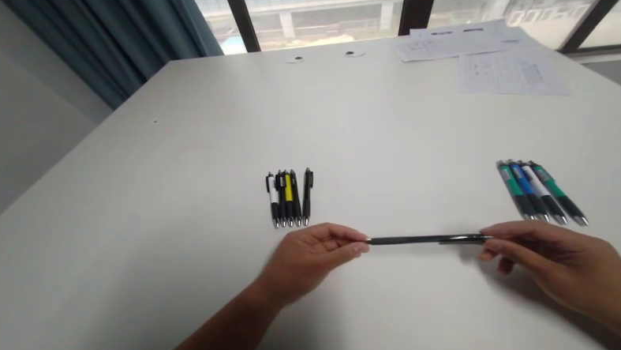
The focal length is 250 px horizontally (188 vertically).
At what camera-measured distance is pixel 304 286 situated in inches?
9.78

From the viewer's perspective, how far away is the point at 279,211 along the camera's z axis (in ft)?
1.228

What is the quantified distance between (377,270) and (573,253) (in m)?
0.187

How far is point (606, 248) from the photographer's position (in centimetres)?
20.4

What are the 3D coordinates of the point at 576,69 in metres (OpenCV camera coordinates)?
(0.636, -0.334, 0.601)

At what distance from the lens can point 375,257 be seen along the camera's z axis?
12.38 inches

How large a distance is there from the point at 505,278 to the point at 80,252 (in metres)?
0.565

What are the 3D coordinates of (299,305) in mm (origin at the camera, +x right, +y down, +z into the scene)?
(-13, 209, 285)

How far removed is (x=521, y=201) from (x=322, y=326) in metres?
0.344

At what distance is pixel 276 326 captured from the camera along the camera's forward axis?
0.274 metres

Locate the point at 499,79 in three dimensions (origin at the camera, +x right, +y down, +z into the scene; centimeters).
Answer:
(45.2, -30.1, 60.2)

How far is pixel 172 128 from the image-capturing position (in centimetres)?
63.3

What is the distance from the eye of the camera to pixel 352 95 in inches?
24.41

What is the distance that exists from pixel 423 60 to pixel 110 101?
1.442 meters

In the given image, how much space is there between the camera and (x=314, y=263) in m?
0.250

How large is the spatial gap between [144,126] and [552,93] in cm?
95.2

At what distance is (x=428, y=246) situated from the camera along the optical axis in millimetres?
311

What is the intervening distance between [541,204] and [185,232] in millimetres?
524
